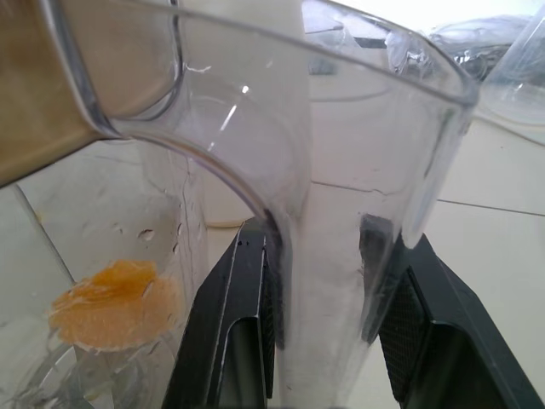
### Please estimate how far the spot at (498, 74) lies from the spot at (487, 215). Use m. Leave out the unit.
0.252

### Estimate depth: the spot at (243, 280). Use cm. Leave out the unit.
6.6

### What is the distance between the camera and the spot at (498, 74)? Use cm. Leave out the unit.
40.3

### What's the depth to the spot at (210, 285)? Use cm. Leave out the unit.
6.5

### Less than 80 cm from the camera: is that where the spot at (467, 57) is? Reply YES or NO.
YES

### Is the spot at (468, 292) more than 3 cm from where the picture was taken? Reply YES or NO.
YES

